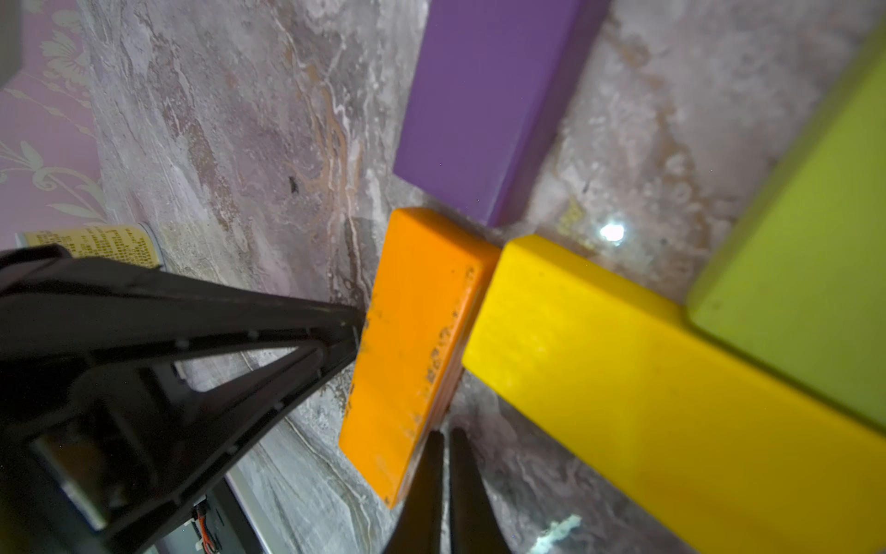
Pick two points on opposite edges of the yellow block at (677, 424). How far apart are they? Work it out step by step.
Physical size ~ 2.9 cm
Endpoints: (631, 497), (724, 351)
Apparent size = sqrt((724 - 631)**2 + (497 - 351)**2) = 173 px
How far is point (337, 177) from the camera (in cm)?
10.8
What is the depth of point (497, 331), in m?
0.07
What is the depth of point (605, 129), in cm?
6.0
